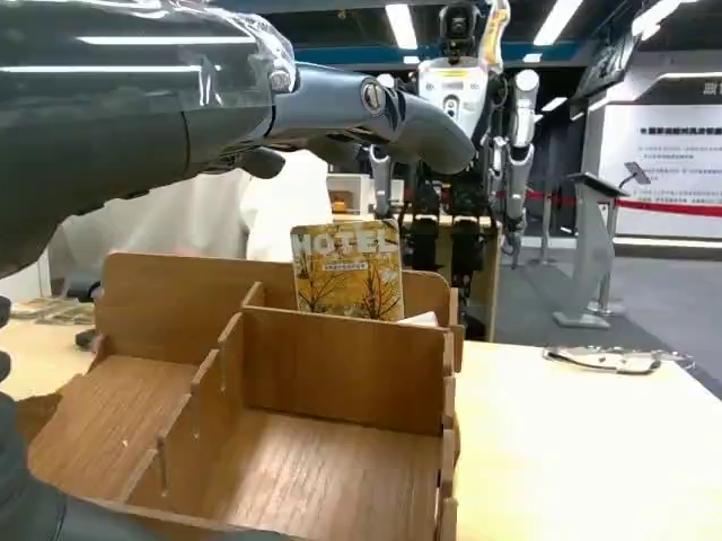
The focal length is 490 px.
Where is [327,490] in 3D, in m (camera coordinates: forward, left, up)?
(0.199, 0.014, -0.091)

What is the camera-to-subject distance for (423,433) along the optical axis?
230mm

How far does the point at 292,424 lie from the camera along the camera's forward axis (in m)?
0.233

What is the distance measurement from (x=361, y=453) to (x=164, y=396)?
0.109 meters

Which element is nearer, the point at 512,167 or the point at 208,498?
the point at 208,498

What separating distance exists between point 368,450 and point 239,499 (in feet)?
0.195

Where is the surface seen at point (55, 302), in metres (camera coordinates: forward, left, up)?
(0.633, 0.412, -0.043)

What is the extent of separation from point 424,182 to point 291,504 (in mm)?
2043

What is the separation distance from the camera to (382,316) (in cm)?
24.8

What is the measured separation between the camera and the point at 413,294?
0.815ft

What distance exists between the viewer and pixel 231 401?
0.226 meters

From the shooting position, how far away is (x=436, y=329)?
218 mm

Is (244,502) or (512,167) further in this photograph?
(512,167)

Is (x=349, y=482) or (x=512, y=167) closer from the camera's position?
(x=349, y=482)

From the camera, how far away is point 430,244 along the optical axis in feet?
7.371

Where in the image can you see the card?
[348, 272]

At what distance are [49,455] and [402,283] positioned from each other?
0.603 feet

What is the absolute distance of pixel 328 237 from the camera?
0.246 metres
